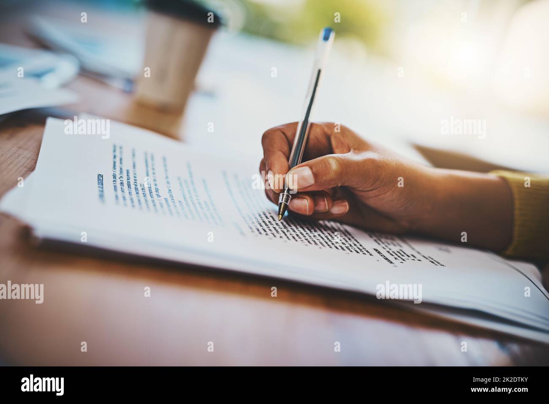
Estimate the actual length of the ballpoint pen located at <306, 114>. A rough figure will do. Tell me briefly. Looks like 138 mm.
I want to know how far the ballpoint pen located at <306, 114> is from the camera. A rough figure will do. Tell me briefly. 355 mm.
